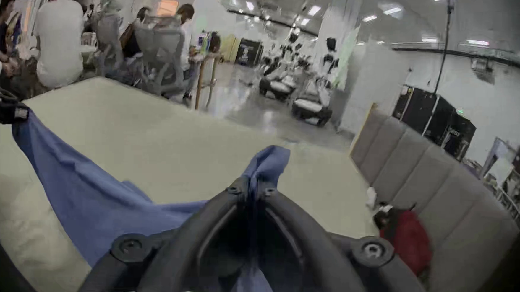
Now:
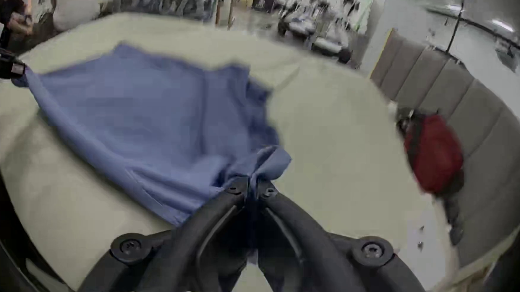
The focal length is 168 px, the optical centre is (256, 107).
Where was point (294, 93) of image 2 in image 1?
hidden
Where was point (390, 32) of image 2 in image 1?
[371, 107]
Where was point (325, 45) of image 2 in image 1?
[305, 106]
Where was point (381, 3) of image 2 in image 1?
[360, 52]
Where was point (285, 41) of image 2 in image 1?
[265, 105]
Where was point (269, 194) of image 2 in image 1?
on the gripper
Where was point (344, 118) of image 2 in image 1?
hidden
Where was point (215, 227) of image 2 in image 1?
on the gripper
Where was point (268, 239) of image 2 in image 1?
on the gripper
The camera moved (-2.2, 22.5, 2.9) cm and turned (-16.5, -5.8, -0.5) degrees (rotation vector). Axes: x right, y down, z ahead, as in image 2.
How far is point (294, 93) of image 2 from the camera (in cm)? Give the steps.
Same point in image 1: hidden, so can't triangulate
Estimated depth: about 47.3 cm
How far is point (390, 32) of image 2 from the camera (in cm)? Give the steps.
Same point in image 1: (371, 107)
Lens distortion: too large to triangulate
Estimated depth: about 72.3 cm
